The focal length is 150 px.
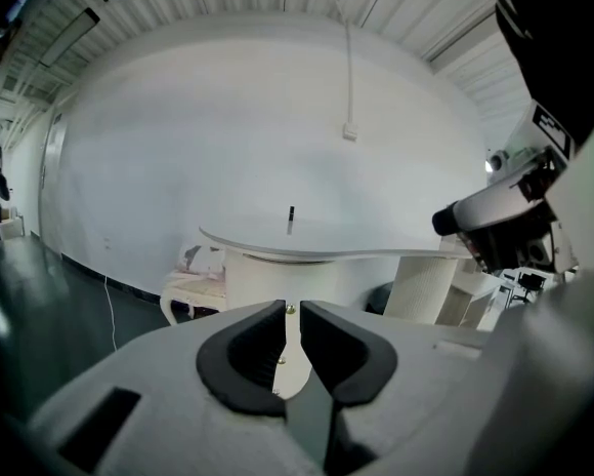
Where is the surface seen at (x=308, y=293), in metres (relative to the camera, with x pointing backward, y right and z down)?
(-0.397, 0.031, 0.147)

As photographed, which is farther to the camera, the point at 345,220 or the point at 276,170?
the point at 345,220

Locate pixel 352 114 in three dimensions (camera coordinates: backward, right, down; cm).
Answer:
(-79.3, 36.9, -78.8)

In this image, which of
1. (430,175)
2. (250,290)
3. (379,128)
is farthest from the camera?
(430,175)

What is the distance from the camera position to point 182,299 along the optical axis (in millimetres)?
626

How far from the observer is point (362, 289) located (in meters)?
1.044

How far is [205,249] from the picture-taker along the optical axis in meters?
0.772

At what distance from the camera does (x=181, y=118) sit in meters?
0.658

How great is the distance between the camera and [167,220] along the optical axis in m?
0.780

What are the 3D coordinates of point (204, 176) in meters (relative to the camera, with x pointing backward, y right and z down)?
(-0.763, -0.533, -0.345)

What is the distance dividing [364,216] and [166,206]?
1.239 m

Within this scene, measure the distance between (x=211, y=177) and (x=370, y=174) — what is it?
965 mm

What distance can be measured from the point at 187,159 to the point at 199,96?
0.433m

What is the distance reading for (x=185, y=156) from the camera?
28.36 inches

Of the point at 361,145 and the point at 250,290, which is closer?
the point at 250,290

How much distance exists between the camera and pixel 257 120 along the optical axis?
0.735m

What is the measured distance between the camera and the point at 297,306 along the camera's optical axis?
0.389 m

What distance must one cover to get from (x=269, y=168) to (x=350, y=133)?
1.751 feet

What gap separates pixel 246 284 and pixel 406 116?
4.878 ft

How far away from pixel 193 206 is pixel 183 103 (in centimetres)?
70.2

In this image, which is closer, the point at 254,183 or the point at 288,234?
the point at 288,234

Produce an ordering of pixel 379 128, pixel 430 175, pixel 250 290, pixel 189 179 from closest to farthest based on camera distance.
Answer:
pixel 250 290 → pixel 189 179 → pixel 379 128 → pixel 430 175

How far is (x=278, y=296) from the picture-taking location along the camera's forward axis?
1.257 feet
